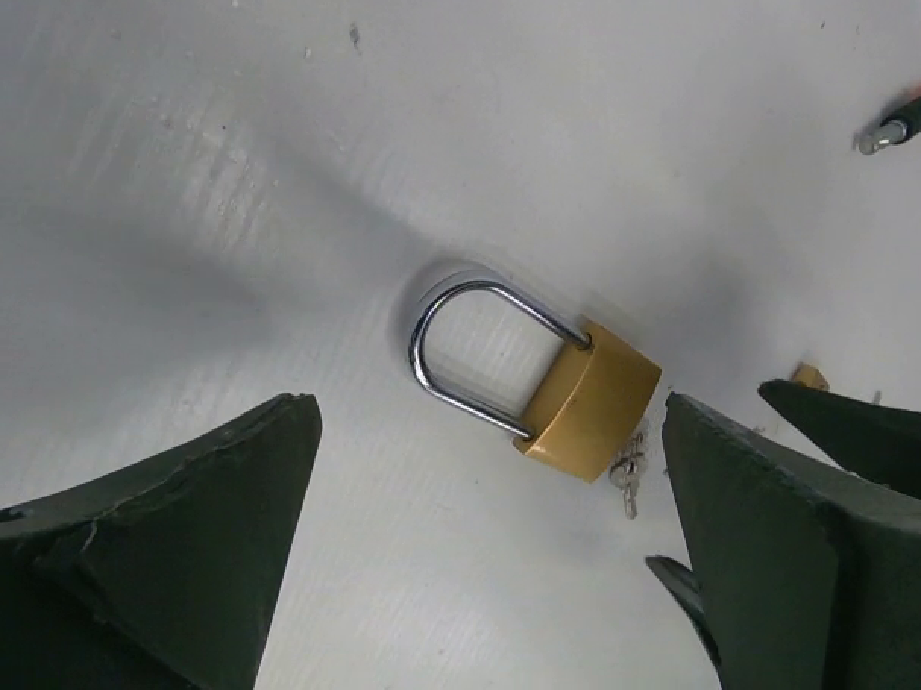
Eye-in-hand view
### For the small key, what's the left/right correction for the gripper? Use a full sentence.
The lateral shift required before the jaws line up with the small key is 6.6 cm right.

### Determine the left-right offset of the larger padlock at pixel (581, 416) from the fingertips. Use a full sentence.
I need to move sideways to line up with the larger padlock, and the move is 3.6 cm right.

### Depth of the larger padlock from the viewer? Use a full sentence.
The larger padlock has a depth from the camera of 22.5 cm.

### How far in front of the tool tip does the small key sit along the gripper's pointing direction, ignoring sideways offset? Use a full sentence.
In the gripper's forward direction, the gap from the tips to the small key measures 4.8 cm.

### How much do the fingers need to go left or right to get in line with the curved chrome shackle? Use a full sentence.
The side-to-side move that centers the gripper on the curved chrome shackle is 0.3 cm left.

